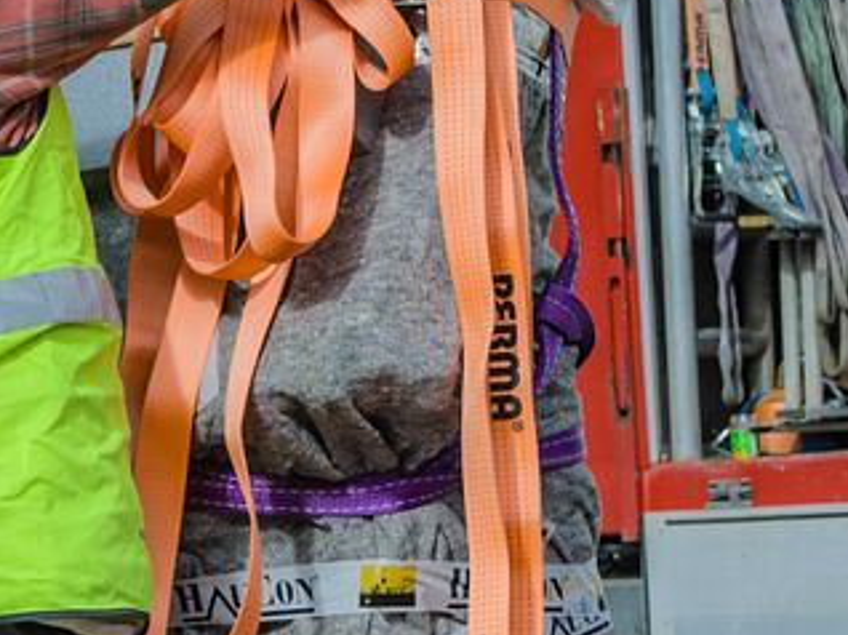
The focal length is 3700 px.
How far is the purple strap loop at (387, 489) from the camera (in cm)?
350.8
